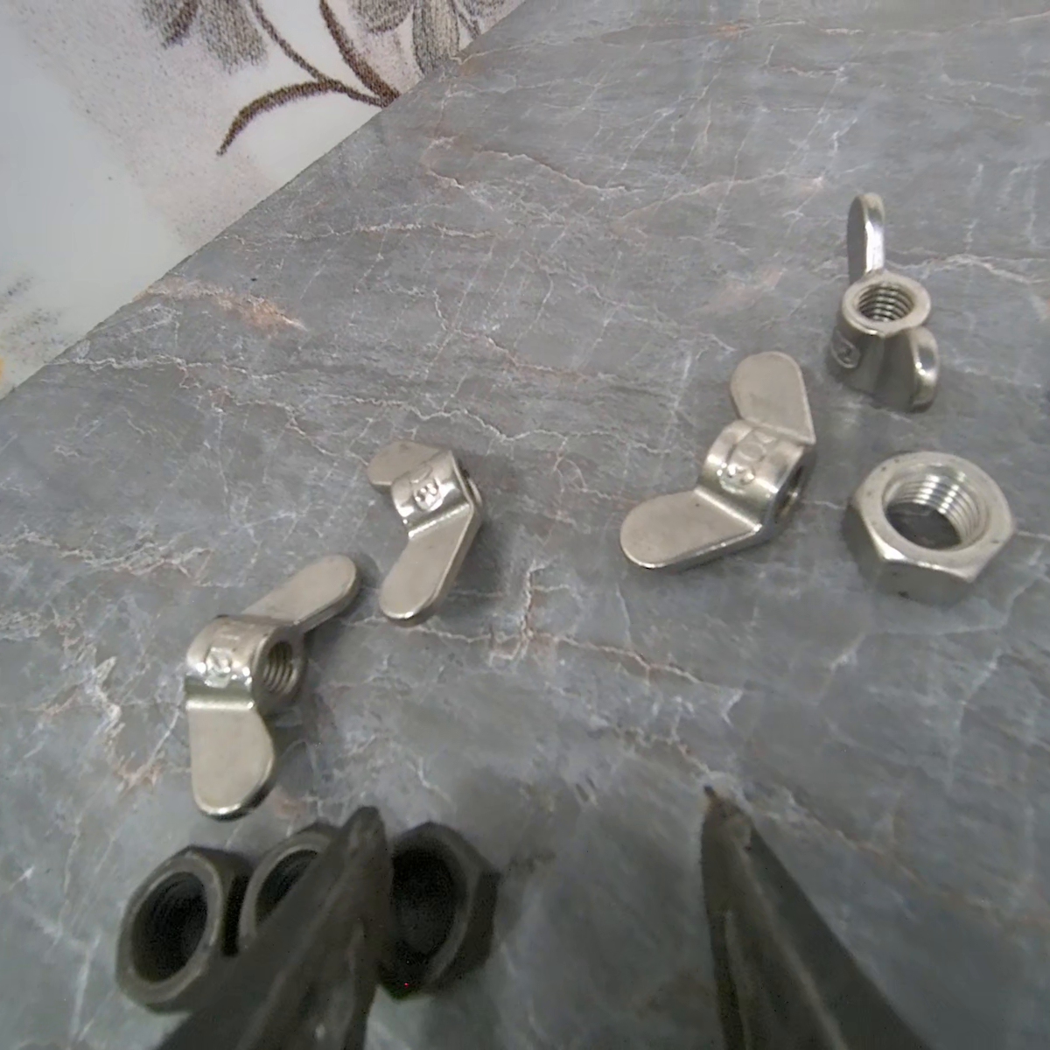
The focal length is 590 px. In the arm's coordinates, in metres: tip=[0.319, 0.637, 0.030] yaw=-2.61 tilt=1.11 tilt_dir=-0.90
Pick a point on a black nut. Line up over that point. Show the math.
Black nut: pixel (443, 877)
Where the gripper would land: (555, 853)
Error right in the image ≈ -0.019 m
Error up in the image ≈ -0.004 m
Image right, in the arm's axes = (cos(yaw), sin(yaw)) = (cos(-2.61), sin(-2.61)) = (-0.862, -0.507)
Image up, in the arm's axes = (-sin(yaw), cos(yaw)) = (0.507, -0.862)
Move = error right × image right + error up × image up = -0.019 × (-0.862, -0.507) + (-0.004) × (0.507, -0.862) = (0.014, 0.013) m
New position = tip + move = (0.319, 0.637) + (0.014, 0.013) = (0.333, 0.650) m
Distance to move = √(0.014² + 0.013²) = 0.019 m
Lined up before moving (within 0.02 m)? 0.019 < 0.02, so yes
